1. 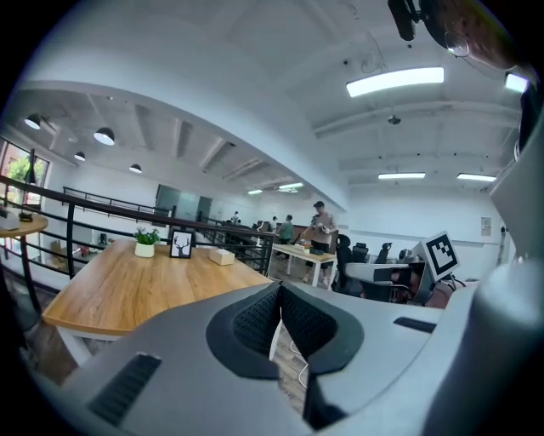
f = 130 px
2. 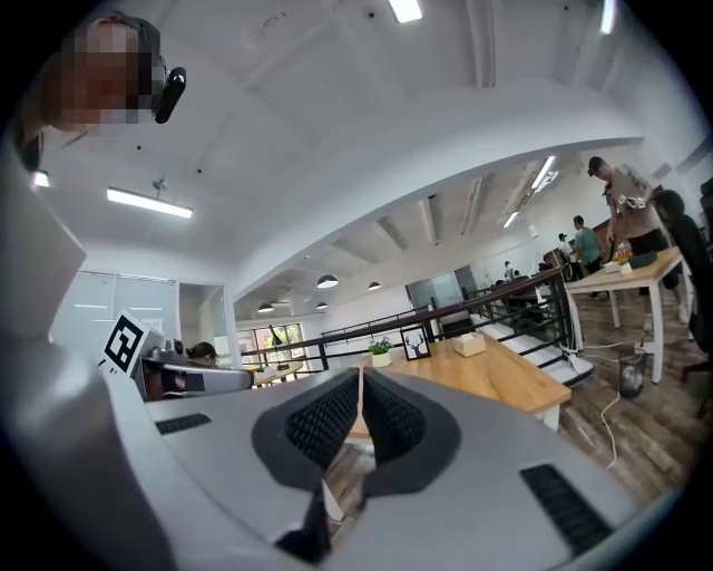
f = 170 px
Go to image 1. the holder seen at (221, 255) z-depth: 3 ft
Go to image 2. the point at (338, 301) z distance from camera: 25 ft
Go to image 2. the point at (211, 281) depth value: 9 ft
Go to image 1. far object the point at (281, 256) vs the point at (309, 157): The point at (281, 256)
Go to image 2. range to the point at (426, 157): 5 ft
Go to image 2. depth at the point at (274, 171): 8 ft
